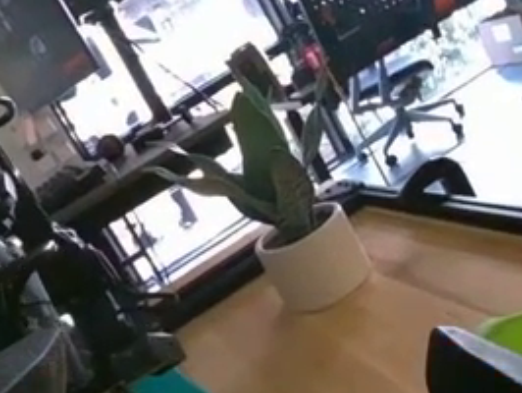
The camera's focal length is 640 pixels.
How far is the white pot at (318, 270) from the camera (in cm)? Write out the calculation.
Actual size ≈ 9.3 cm
Opposite edges: (273, 284), (355, 238)
Apparent size = √((355 - 273)² + (284 - 238)²) = 94 px
Distance = focal length × actual size / apparent size = 640 × 9.3 / 94 = 63.3 cm
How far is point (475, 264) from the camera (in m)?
0.556
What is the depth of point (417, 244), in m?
0.651
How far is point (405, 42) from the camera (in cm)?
240.7
